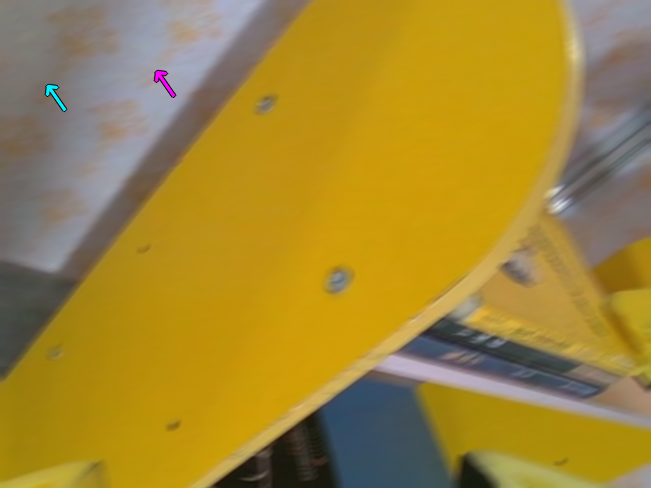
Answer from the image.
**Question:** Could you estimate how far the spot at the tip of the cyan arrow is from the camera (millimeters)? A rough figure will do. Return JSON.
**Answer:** {"answer_mm": 515}

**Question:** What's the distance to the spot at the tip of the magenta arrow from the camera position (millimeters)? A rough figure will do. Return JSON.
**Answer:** {"answer_mm": 542}

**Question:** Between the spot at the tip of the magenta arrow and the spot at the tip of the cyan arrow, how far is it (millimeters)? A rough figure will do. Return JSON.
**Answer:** {"answer_mm": 97}

